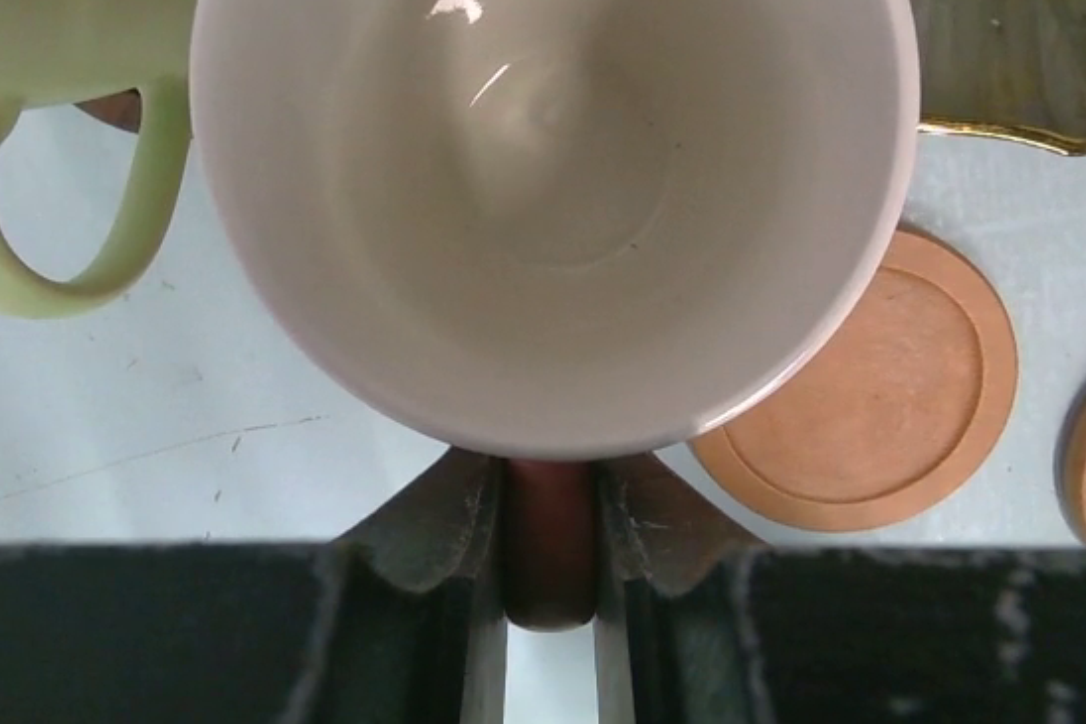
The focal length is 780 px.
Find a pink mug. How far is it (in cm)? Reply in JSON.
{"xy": [555, 137], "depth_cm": 13.7}
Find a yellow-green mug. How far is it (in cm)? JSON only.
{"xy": [44, 18], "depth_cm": 11.7}
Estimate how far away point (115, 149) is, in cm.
21.0
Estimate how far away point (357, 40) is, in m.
0.108
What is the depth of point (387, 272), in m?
0.111
